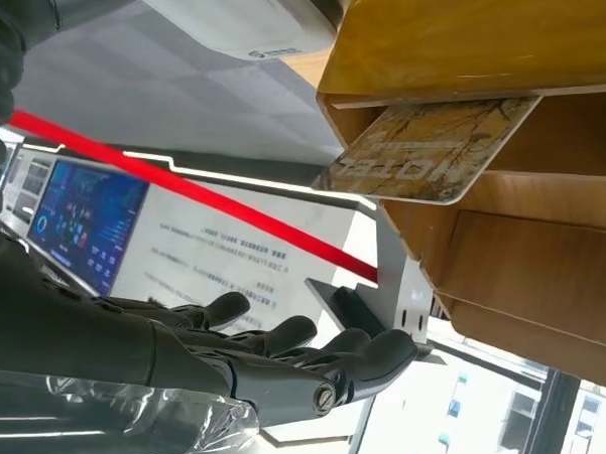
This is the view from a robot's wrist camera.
For this image, determine the depth of the tray at 554,276. I need it in cm. Answer in JSON.
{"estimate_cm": 21.0}
I wonder if the patterned room key card at 429,149 is further away from the camera than the spot at 385,34. Answer in JSON.
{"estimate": false}
Does the gap between the lens and the spot at 261,199 exceed 200 centimetres? Answer in JSON.
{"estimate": true}
Of the spot at 377,289 and the spot at 406,157, which lies nearer to the camera? Answer in JSON.
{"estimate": "spot at 406,157"}
distance from camera to the spot at 552,349 in cm? Answer in JSON.
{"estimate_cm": 22.0}
Depth of the spot at 274,173 from the viewer in cm? Answer in JSON.
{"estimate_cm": 395.6}
Let me know whether the spot at 555,106 is farther from the camera than 30 centimetres. Answer in JSON.
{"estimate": false}
What's the as-the-crow-flies distance from the tray at 554,276 to the spot at 261,199 in cm? Answer in JSON.
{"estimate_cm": 384.2}
